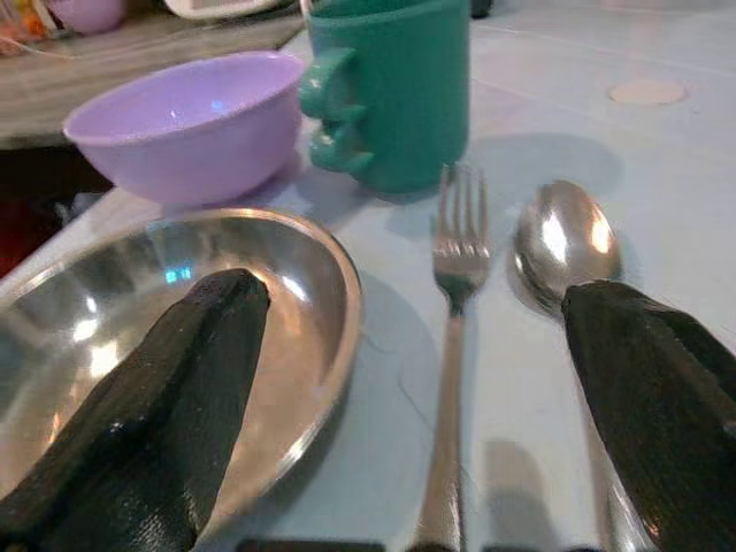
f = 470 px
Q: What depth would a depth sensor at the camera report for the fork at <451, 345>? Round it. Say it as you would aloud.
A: Seventeen centimetres
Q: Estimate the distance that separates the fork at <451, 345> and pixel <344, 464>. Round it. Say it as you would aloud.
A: Six centimetres
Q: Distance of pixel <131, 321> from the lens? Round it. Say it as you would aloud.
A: Twenty-one centimetres
